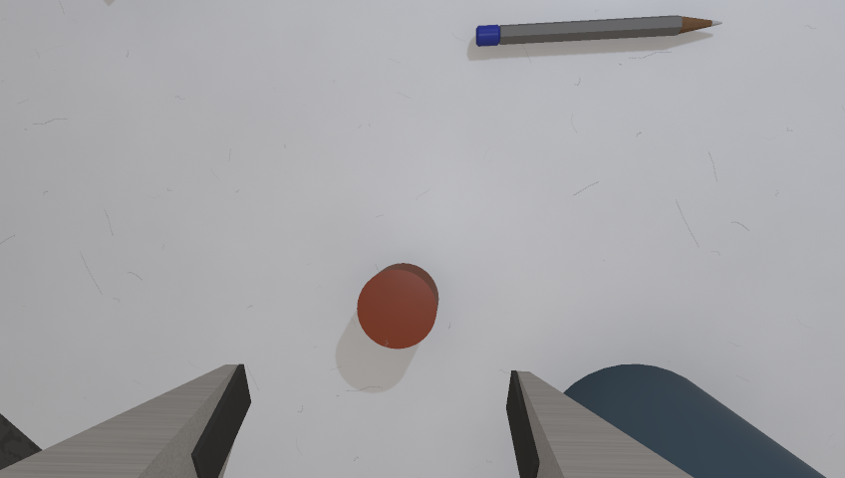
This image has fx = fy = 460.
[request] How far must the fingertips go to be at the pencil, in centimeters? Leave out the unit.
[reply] 15.9
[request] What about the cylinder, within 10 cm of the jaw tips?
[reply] Yes
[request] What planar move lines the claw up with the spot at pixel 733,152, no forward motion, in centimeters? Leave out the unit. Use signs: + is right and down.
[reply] [14.0, -3.6]
